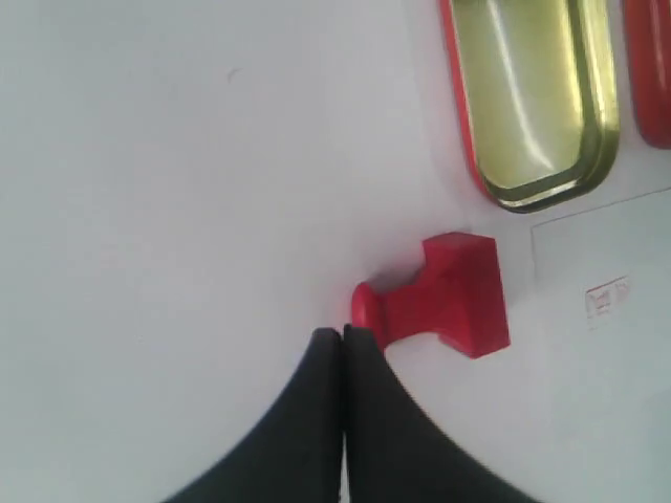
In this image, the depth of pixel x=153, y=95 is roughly 146 millimetres.
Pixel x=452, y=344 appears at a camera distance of 189 millimetres.
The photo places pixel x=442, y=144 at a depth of 194 millimetres.
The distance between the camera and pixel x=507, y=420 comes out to 217 millimetres.
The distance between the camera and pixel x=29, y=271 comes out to 134 millimetres.
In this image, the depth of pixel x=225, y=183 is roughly 156 millimetres.
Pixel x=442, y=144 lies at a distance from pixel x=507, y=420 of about 119 millimetres.
